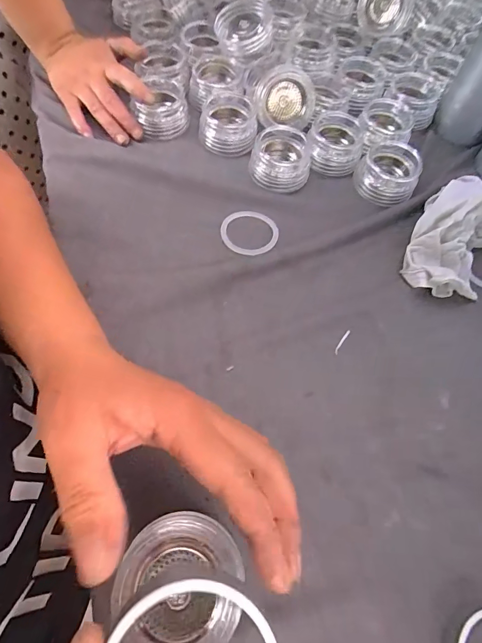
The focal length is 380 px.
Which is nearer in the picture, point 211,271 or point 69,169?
point 211,271

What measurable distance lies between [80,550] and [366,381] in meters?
0.24

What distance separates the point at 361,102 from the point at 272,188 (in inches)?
5.91

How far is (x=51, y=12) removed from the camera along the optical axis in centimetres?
39.0

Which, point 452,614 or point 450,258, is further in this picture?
point 450,258

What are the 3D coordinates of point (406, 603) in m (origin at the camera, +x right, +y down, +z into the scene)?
(0.109, 0.186, 0.250)

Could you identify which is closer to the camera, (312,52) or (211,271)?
(211,271)

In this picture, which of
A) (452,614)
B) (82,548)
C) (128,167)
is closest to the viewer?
(82,548)

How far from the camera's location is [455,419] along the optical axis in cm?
30.1

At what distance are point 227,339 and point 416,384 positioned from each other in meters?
0.16

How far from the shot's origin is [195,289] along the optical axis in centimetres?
33.6

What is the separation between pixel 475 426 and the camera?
0.988ft

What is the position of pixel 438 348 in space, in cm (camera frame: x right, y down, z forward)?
(17.0, 2.3, 32.6)

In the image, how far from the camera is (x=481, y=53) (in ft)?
1.20

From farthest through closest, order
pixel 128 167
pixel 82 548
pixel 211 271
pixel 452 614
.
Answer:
1. pixel 128 167
2. pixel 211 271
3. pixel 452 614
4. pixel 82 548

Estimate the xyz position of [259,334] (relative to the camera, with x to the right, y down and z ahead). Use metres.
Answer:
(0.016, 0.011, 0.327)

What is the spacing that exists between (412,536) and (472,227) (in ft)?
0.86

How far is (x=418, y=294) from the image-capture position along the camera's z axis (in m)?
0.34

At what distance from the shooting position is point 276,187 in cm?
38.9

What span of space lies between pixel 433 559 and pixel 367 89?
46.2 centimetres

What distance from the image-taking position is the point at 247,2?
400 millimetres

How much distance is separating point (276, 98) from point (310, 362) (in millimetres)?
277

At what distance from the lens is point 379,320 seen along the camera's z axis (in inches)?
13.27
